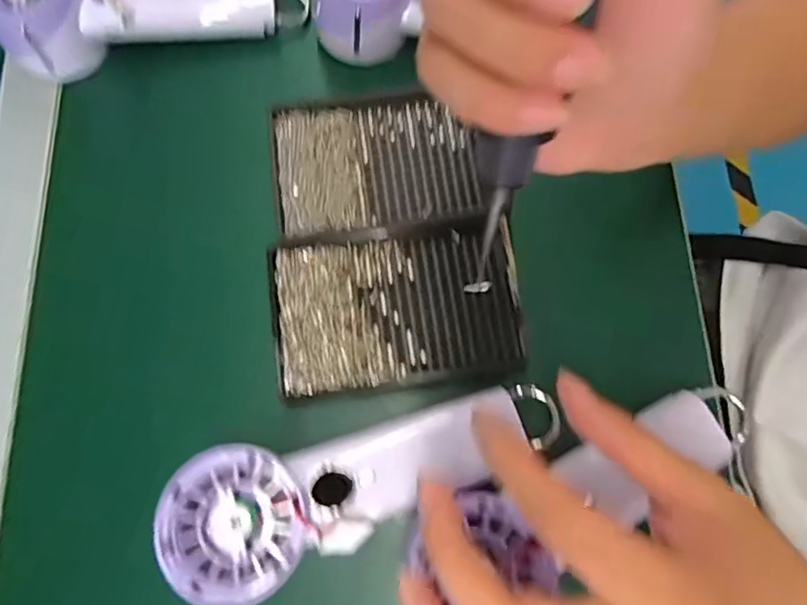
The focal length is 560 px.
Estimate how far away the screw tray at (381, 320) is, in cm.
32.0
